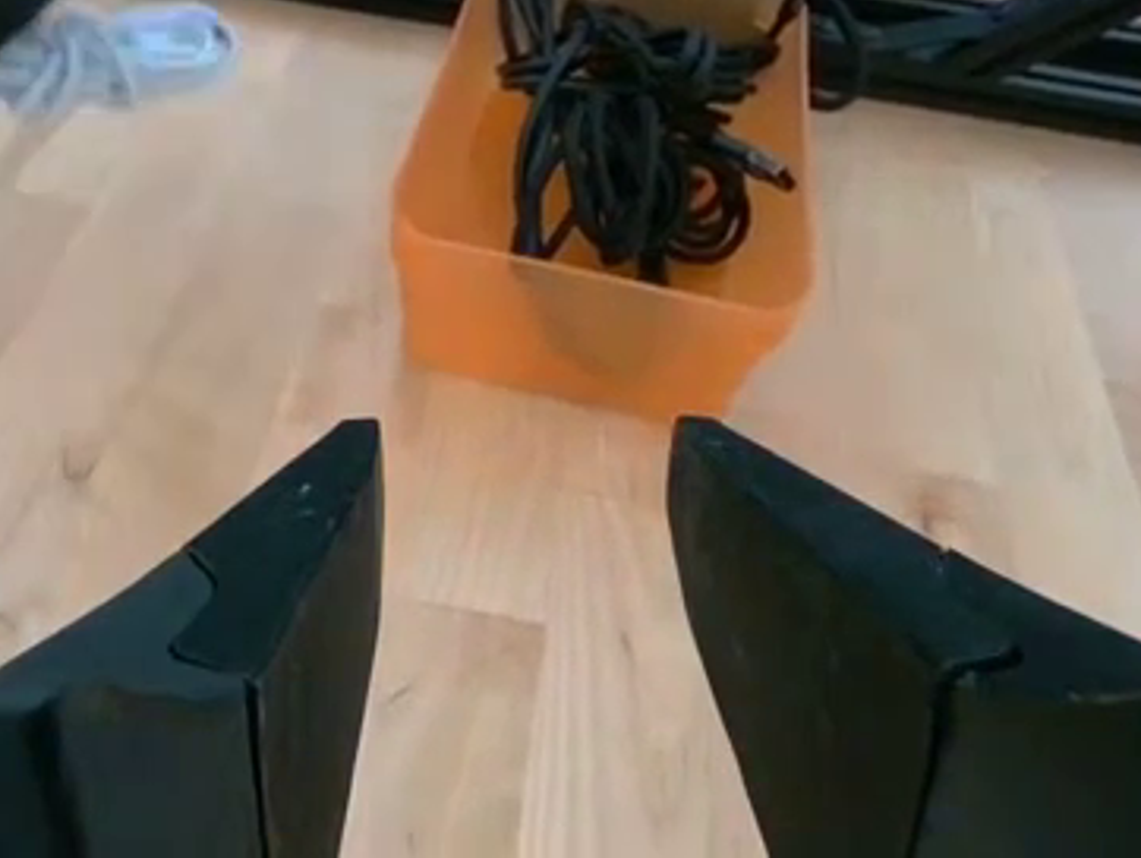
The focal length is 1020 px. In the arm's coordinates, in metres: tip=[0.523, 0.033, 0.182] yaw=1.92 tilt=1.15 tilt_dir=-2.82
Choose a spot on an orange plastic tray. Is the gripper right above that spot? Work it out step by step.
Orange plastic tray: at (556, 326)
Where the gripper would land: below the picture
Error right in the picture ≈ 0.037 m
Error up in the picture ≈ 0.149 m
Picture right, in the arm's axes = (cos(yaw), sin(yaw)) = (cos(1.92), sin(1.92)) = (-0.342, 0.940)
Picture up, in the arm's axes = (-sin(yaw), cos(yaw)) = (-0.940, -0.342)
Move = error right × picture right + error up × picture up = 0.037 × (-0.342, 0.940) + 0.149 × (-0.940, -0.342) = (-0.153, -0.016) m
New position = tip + move = (0.523, 0.033) + (-0.153, -0.016) = (0.370, 0.017) m
Distance to move = √((-0.153)² + (-0.016)²) = 0.154 m
Lined up (within 0.02 m)? 0.154 ≥ 0.02, so no
